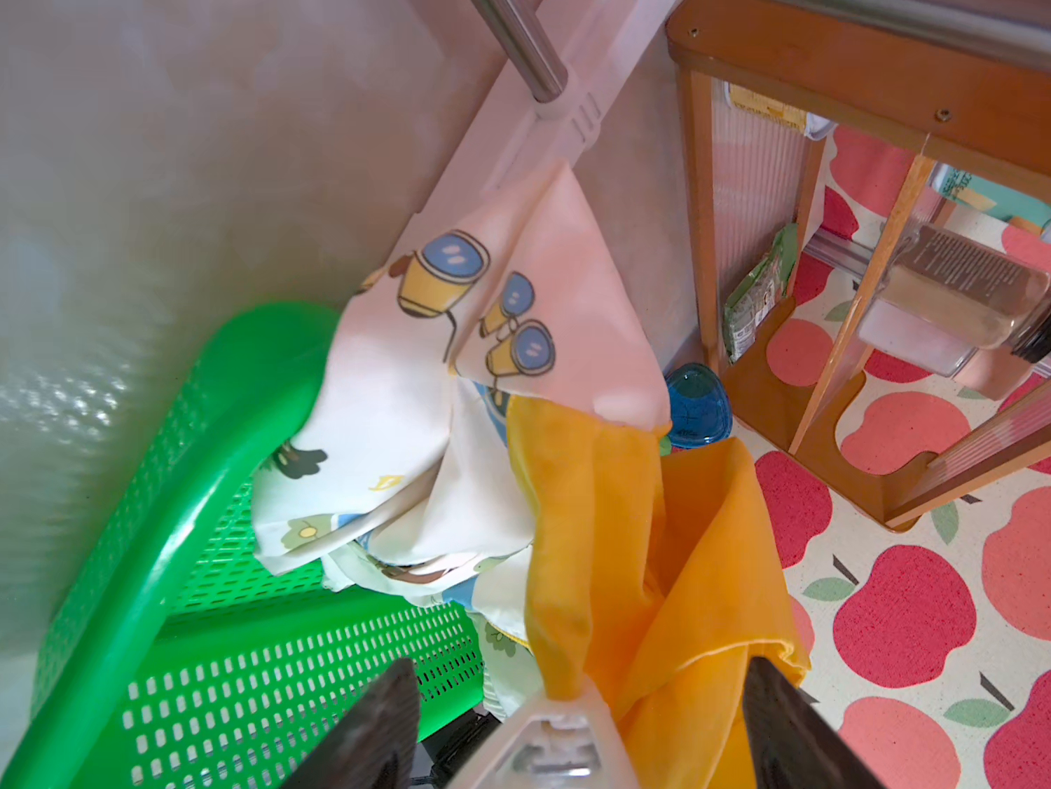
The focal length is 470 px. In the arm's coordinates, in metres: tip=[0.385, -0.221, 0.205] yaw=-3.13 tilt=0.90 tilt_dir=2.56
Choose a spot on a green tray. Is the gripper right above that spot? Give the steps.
Green tray: at (201, 668)
Where the gripper would land: (362, 426)
Error right in the picture ≈ -0.121 m
Error up in the picture ≈ -0.181 m
Picture right, in the arm's axes = (cos(yaw), sin(yaw)) = (cos(-3.13), sin(-3.13)) = (-1.000, -0.012)
Picture up, in the arm's axes = (-sin(yaw), cos(yaw)) = (0.012, -1.000)
Move = error right × picture right + error up × picture up = -0.121 × (-1.000, -0.012) + (-0.181) × (0.012, -1.000) = (0.119, 0.182) m
Goal = tip + move = (0.385, -0.221) + (0.119, 0.182) = (0.504, -0.039) m
Distance to move = √(0.119² + 0.182²) = 0.217 m
Lined up (within 0.02 m)? 0.217 ≥ 0.02, so no
